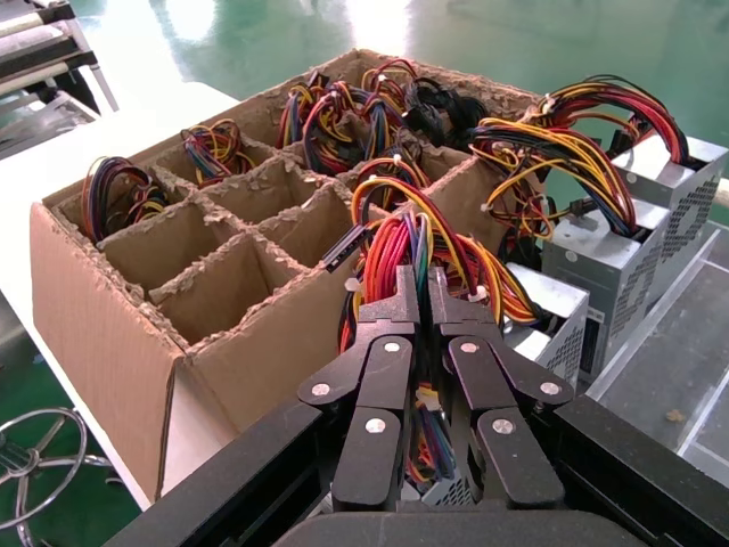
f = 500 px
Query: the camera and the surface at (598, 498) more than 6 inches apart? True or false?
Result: false
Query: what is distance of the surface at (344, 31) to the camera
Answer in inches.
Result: 126.1 inches
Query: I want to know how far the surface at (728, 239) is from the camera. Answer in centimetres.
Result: 49.1 centimetres
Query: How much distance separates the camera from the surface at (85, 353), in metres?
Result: 0.392 metres
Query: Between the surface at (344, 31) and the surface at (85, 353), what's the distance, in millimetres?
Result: 3245 millimetres
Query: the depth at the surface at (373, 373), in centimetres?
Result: 10.8 centimetres
